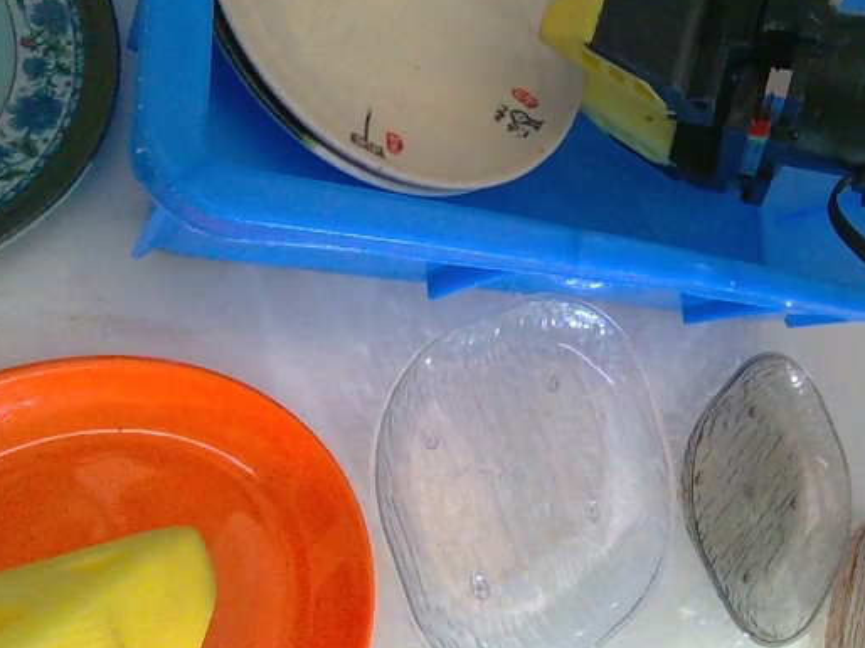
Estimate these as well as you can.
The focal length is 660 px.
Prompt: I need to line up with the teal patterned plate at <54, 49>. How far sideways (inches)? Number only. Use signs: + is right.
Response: -5.4

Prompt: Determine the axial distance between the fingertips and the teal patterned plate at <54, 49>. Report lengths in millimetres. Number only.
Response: 131

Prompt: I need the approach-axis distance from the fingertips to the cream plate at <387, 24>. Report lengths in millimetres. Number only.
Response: 203

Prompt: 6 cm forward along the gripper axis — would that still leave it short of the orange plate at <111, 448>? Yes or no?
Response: yes

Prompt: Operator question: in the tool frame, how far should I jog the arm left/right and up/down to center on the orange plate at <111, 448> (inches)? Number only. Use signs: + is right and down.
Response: [-4.7, 1.6]

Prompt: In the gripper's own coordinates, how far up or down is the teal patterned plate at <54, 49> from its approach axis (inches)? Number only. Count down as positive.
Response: -2.3

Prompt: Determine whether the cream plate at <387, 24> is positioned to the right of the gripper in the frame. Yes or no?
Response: no

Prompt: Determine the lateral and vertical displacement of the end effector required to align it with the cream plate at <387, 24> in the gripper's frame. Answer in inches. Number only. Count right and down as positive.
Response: [-2.2, -2.5]

